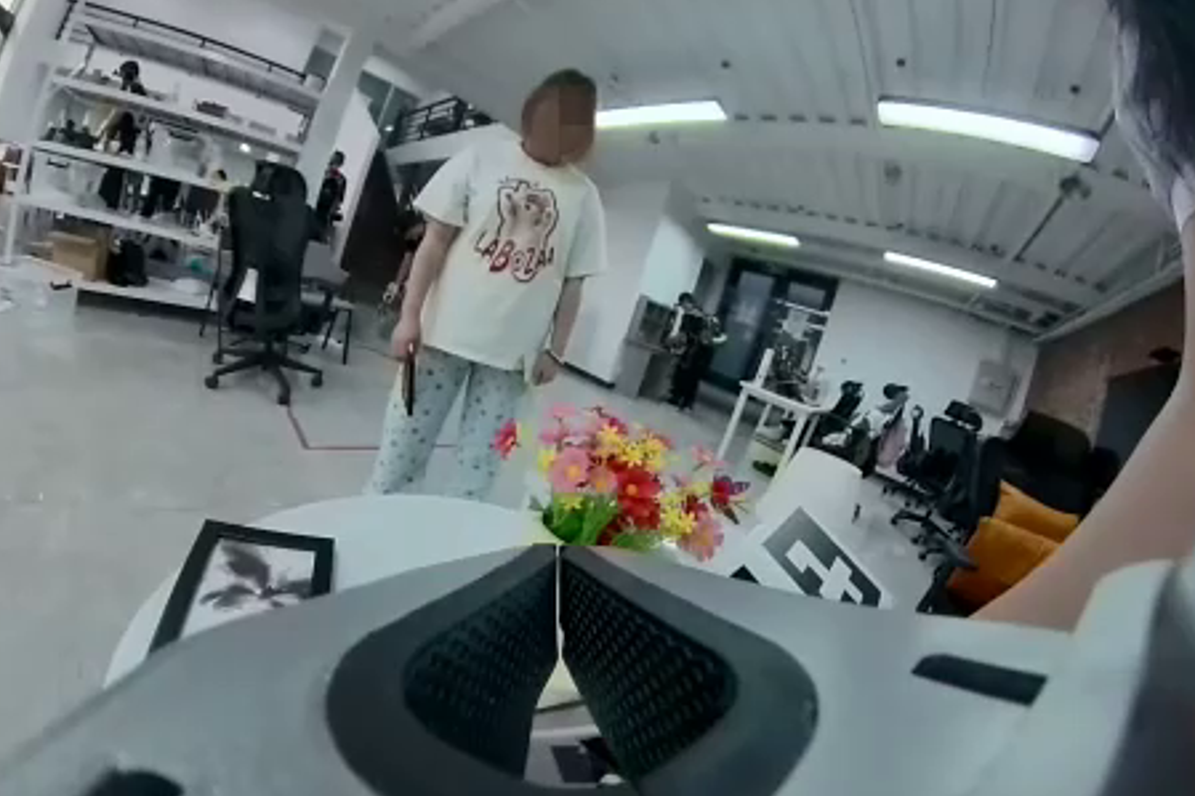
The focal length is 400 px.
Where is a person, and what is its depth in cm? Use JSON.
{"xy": [493, 296], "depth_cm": 102.1}
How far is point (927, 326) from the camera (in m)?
4.114
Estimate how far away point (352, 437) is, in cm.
174.5
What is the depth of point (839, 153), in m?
2.661
